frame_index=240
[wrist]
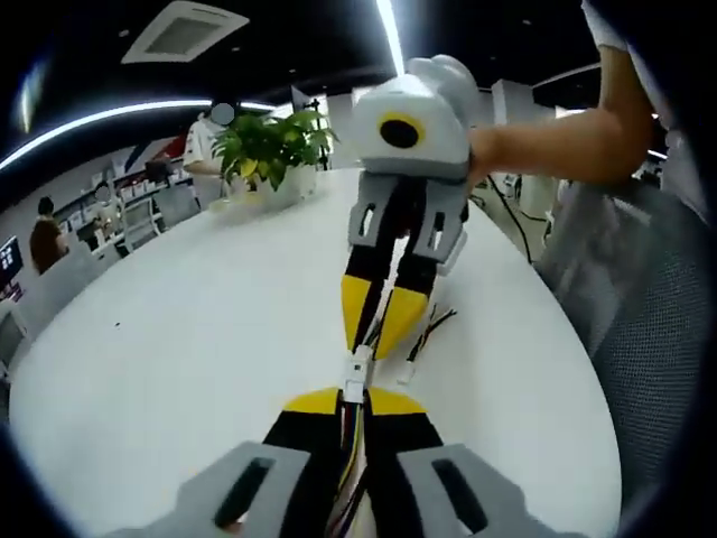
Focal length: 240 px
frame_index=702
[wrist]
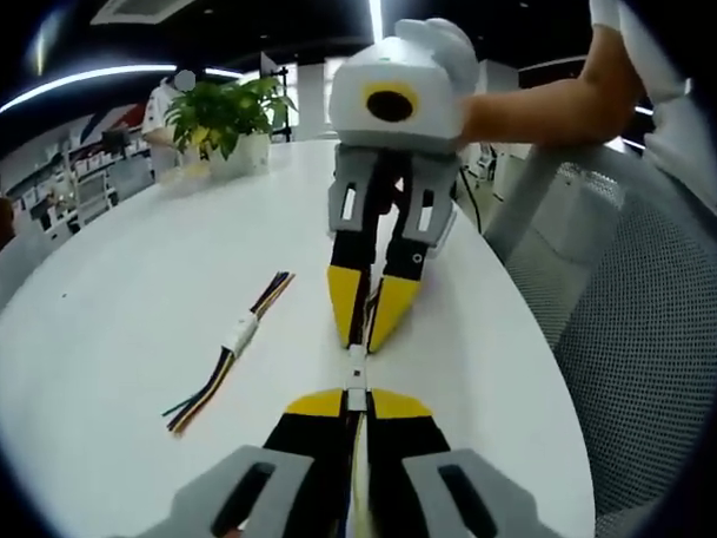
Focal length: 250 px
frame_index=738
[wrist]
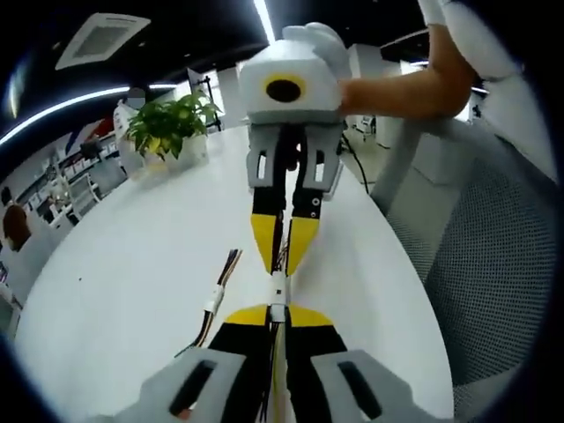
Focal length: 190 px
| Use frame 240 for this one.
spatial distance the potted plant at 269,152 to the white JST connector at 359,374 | 64 cm |
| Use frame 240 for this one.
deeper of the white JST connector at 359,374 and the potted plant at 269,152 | The potted plant |
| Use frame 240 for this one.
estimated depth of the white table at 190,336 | 21 cm |
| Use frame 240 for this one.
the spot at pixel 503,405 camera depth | 12 cm |
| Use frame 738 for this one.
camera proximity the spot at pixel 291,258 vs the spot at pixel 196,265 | The spot at pixel 291,258 |
